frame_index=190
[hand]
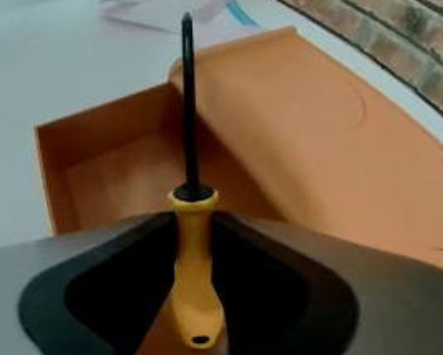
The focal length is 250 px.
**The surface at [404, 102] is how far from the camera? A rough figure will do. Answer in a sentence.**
Measured from the camera, the surface at [404, 102] is 0.32 metres away.

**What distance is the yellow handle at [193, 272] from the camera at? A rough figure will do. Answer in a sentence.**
The yellow handle at [193, 272] appears at a camera distance of 0.12 metres.

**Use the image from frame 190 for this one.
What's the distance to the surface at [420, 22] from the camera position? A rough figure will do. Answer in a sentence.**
The surface at [420, 22] appears at a camera distance of 0.26 metres.

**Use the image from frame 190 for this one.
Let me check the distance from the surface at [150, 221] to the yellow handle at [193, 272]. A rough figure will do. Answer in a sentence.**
The vector from the surface at [150, 221] to the yellow handle at [193, 272] has a length of 0.03 metres.

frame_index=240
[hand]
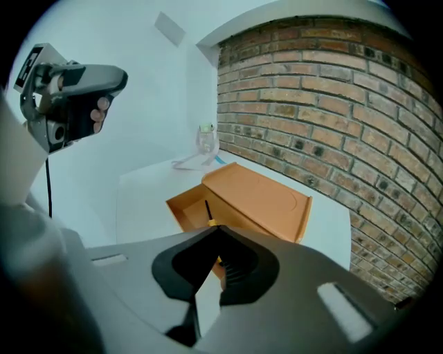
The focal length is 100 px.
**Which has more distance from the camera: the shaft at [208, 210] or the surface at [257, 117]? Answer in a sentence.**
Of the surface at [257, 117] and the shaft at [208, 210], the more remote from the camera is the surface at [257, 117].

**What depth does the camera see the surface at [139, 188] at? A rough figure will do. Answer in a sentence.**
The depth of the surface at [139, 188] is 0.33 metres.

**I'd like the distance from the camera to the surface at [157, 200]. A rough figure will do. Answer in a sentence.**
Measured from the camera, the surface at [157, 200] is 0.29 metres away.

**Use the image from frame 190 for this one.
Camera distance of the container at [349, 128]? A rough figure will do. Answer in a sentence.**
The camera's distance to the container at [349, 128] comes out to 0.16 metres.

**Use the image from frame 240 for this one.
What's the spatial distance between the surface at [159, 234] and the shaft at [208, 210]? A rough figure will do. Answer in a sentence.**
Between the surface at [159, 234] and the shaft at [208, 210], the distance is 0.13 metres.

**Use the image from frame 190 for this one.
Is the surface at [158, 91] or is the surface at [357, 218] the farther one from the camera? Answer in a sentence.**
As for the surface at [158, 91] and the surface at [357, 218], the farther away is the surface at [158, 91].

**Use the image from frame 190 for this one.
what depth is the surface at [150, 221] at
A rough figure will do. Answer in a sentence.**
The camera is separated from the surface at [150, 221] by 0.10 metres.

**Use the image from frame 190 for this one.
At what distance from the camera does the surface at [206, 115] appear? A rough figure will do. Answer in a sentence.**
The depth of the surface at [206, 115] is 0.16 metres.

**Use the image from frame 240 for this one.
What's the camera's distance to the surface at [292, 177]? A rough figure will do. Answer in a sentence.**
From the lens, the surface at [292, 177] is about 0.41 metres away.

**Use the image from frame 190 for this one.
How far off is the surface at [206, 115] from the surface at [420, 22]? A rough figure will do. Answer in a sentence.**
The estimated distance from the surface at [206, 115] to the surface at [420, 22] is 0.35 metres.

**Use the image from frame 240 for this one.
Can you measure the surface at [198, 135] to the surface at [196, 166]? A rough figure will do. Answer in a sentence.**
The straight-line distance between the surface at [198, 135] and the surface at [196, 166] is 0.22 metres.

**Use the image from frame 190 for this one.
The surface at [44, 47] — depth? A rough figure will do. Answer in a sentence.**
Relative to the camera, the surface at [44, 47] sits at a depth of 0.26 metres.

